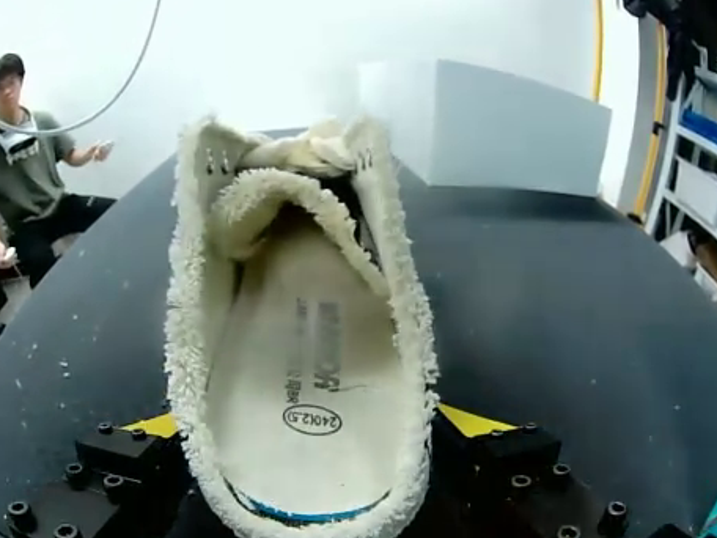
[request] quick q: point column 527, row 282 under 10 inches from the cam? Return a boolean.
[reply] True
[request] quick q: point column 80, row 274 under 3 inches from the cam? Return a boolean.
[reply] False
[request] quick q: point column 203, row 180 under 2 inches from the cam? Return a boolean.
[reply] False
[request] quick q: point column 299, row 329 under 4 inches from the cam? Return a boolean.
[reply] False
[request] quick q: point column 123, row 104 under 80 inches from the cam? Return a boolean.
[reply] True
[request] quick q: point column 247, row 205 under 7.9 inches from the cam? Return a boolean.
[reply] True
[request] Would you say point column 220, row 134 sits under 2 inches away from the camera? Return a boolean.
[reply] False
